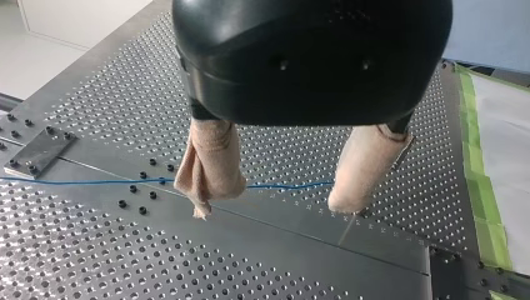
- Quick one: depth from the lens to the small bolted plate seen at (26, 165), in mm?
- 549 mm.
